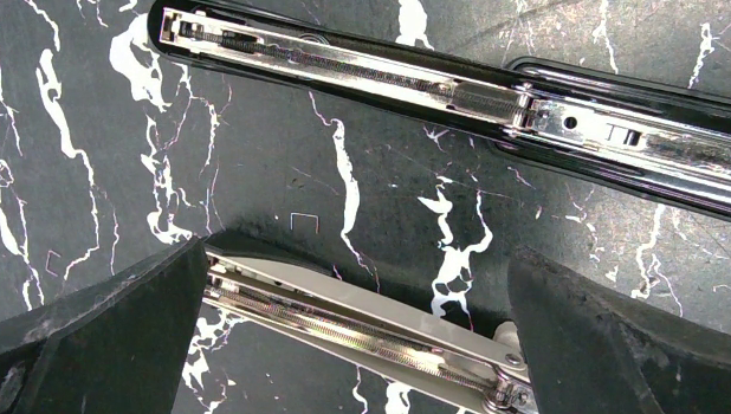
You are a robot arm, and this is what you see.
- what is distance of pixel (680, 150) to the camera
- Estimated at 0.154 meters.
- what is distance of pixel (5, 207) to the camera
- Estimated at 0.270 meters.
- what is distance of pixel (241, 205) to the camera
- Estimated at 0.231 meters.
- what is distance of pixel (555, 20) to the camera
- Estimated at 0.178 meters.
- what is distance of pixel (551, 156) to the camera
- Estimated at 0.190 meters.
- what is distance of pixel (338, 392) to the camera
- Estimated at 0.242 meters.
